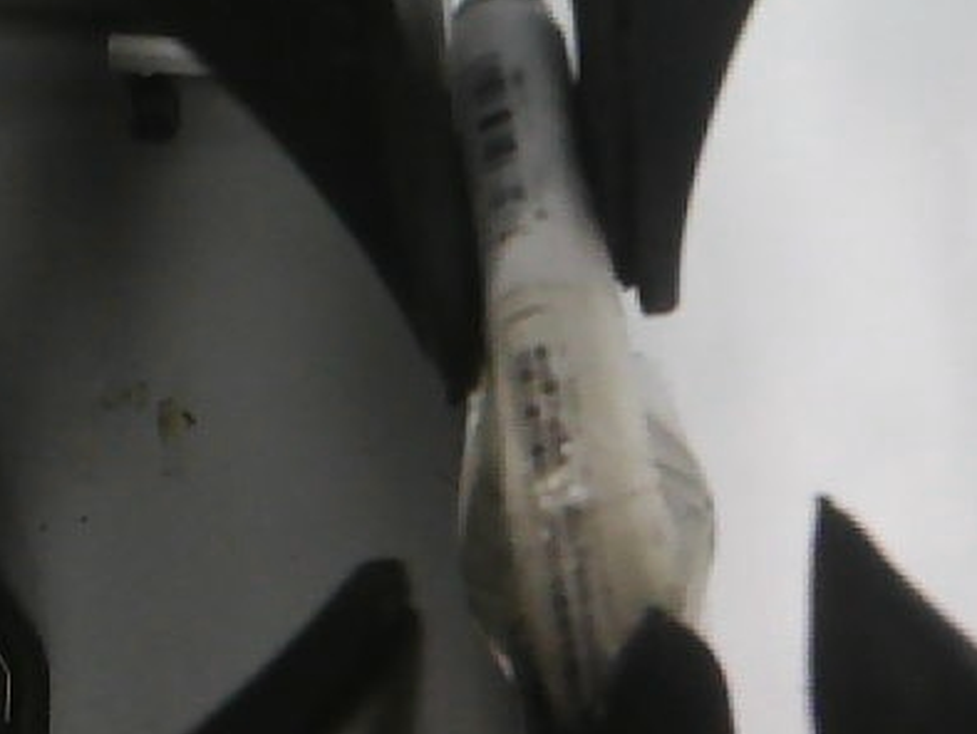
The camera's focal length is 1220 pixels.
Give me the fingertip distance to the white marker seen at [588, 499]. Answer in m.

0.014 m

